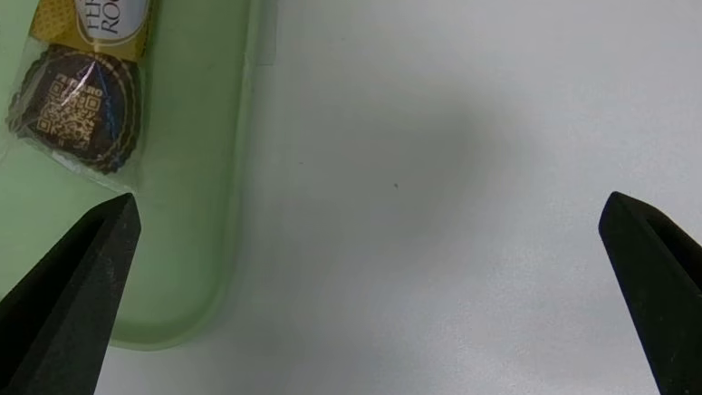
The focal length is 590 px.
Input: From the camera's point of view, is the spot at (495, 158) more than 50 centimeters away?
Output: No
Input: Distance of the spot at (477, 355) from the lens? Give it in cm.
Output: It's roughly 21.8 centimeters from the lens.
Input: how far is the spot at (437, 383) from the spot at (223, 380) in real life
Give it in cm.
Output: Roughly 8.4 centimeters in a straight line.
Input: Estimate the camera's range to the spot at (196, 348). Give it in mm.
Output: Depth: 228 millimeters.
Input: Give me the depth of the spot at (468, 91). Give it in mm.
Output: Approximately 216 millimeters.
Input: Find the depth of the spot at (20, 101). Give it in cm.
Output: 19.7 centimeters, roughly.
